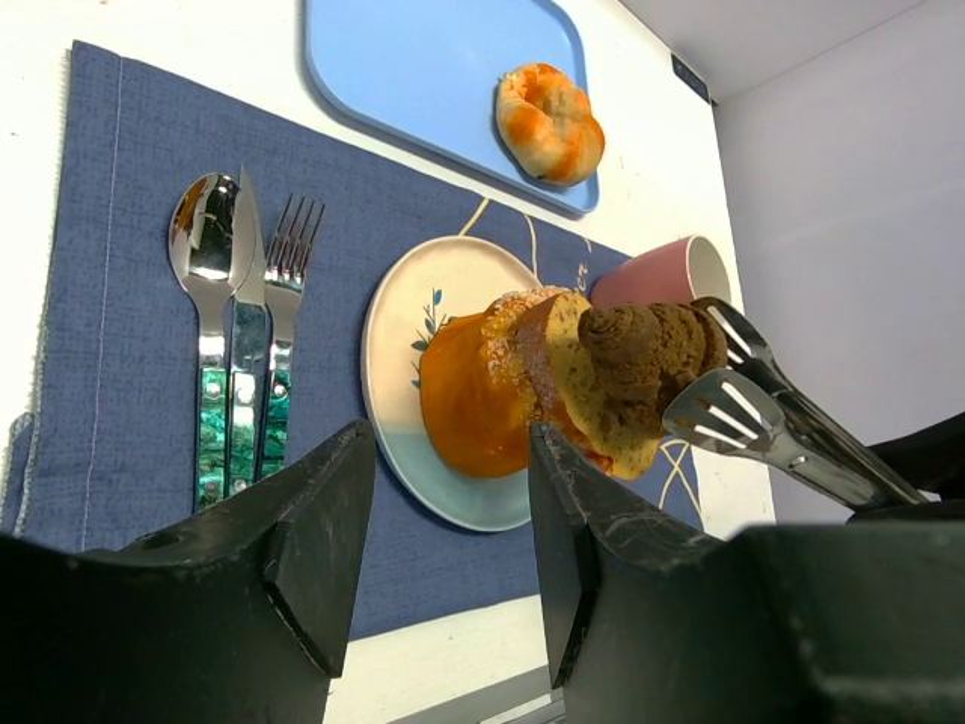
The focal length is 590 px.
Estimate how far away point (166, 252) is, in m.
0.291
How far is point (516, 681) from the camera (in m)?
0.405
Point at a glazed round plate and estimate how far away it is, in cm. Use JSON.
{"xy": [454, 275], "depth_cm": 42.2}
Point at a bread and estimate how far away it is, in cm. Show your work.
Position in the image: (551, 131)
Edges: (521, 66), (574, 183)
Apparent span = √((574 − 521)² + (183 − 66)²) = 128 px
Actual span ≈ 11.0 cm
Distance from the camera = focal length × actual span / apparent span = 590 × 11.0 / 128 = 50.7 cm
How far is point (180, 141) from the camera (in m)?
0.306
